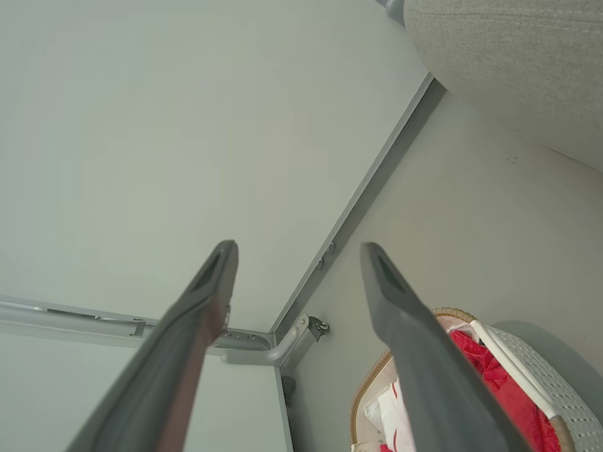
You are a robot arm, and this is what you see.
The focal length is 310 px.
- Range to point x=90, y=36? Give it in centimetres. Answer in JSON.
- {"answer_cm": 49.7}
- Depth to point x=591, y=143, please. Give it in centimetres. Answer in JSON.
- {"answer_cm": 24.1}
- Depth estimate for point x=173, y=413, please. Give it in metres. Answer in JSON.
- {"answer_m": 0.060}
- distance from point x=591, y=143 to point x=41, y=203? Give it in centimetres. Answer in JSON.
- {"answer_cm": 87.1}
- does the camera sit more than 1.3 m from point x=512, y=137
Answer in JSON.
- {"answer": false}
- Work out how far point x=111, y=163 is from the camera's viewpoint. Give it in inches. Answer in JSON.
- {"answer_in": 24.4}
